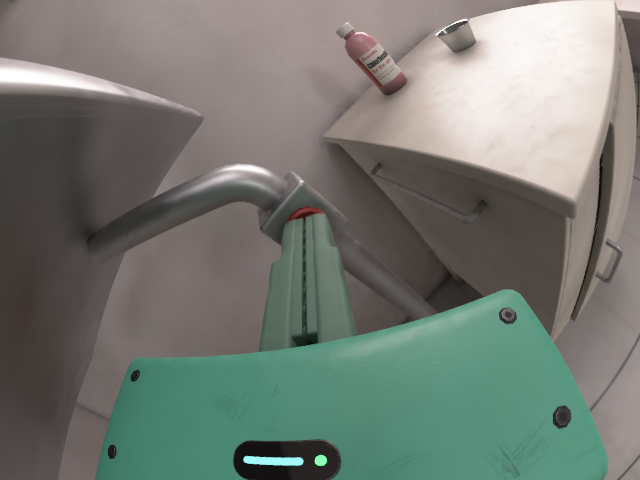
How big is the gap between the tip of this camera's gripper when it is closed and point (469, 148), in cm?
16.5

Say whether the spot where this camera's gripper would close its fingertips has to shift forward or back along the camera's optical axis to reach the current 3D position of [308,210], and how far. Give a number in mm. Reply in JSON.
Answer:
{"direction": "back", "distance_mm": 20}

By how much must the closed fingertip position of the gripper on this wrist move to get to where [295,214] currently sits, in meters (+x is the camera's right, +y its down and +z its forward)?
(-0.006, 0.000, -0.020)

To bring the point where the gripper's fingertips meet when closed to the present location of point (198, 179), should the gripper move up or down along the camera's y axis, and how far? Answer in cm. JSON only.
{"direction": "up", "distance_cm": 1.9}

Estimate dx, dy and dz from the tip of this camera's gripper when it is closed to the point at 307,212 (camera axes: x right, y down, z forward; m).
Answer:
(0.000, -0.001, -0.020)

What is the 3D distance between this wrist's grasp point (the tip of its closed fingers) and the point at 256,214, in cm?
51.2

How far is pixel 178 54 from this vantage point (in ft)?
1.293

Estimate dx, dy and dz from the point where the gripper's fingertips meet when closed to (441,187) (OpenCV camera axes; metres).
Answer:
(0.175, -0.060, 0.161)

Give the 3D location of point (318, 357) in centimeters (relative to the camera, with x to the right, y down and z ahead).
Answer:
(0.0, 2.3, 4.5)

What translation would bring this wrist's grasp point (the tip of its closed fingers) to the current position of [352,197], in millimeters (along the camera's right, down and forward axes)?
(99, -108, 541)

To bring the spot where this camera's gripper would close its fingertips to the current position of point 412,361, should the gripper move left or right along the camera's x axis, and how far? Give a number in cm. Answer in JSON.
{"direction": "right", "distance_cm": 2.3}

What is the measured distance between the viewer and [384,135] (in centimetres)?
32.3

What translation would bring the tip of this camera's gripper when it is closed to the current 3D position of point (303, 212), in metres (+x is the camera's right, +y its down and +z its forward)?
(-0.002, -0.001, -0.020)

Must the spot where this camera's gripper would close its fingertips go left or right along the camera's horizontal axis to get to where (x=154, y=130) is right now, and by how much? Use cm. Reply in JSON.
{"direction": "left", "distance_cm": 10.3}

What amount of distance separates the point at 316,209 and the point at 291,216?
0.014m

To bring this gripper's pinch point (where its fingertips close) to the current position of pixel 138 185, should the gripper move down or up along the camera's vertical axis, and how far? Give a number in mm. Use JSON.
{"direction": "up", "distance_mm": 34}

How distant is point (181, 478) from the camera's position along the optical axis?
0.025m

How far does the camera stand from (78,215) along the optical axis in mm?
83
